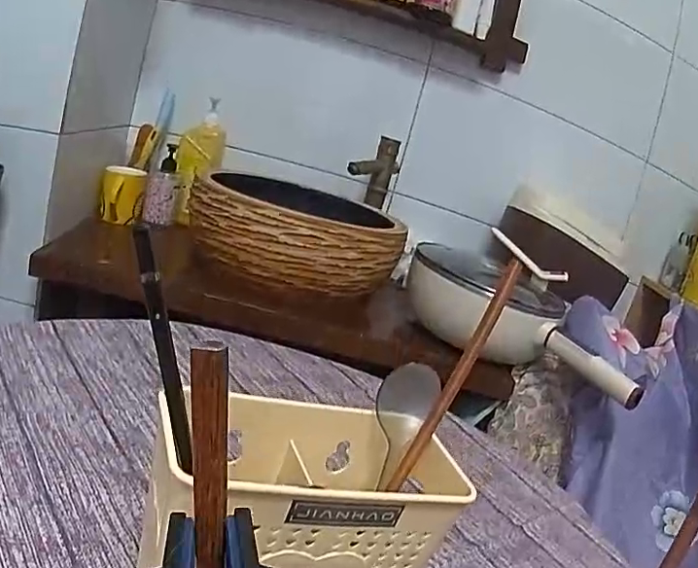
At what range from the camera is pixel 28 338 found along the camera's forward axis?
54.9cm

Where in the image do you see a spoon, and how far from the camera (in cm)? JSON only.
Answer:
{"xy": [405, 403], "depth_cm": 30.2}

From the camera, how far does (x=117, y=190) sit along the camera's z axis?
1.07 meters

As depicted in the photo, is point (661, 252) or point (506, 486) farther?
point (661, 252)

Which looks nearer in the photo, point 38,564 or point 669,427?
point 38,564

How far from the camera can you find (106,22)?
0.89 metres

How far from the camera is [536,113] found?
1293 mm

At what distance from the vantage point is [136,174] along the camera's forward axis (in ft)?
3.59

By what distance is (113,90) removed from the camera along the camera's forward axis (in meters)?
1.03

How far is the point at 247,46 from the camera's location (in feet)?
3.92

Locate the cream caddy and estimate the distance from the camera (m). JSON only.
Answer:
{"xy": [363, 529], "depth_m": 0.241}

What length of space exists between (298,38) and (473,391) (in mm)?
794

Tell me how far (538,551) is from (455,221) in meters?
0.92

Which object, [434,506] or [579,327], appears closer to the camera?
[434,506]

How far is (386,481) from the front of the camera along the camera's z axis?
306mm

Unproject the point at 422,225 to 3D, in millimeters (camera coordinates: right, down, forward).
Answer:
(167, -133, 1336)

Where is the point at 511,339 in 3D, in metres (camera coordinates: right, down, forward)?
(0.260, 0.080, 0.920)

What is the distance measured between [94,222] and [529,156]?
0.95 m

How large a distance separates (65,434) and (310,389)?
11.70 inches
